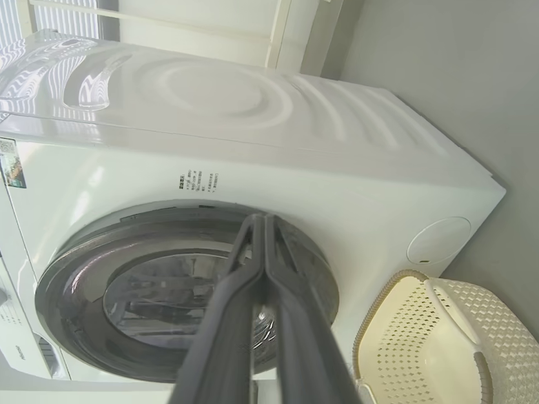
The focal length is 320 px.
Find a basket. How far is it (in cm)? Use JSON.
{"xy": [446, 349], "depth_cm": 57.8}
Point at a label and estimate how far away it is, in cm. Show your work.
Pixel: (4, 144)
Edges: (3, 138), (15, 186)
Span in pixels = √((15 − 3)² + (186 − 138)²) = 49 px
Real span ≈ 6.1 cm
Depth = focal length × real span / span in pixels = 320 × 6.1 / 49 = 39.8 cm
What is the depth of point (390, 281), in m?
0.56
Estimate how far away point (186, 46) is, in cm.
128.4
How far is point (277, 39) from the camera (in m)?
1.27
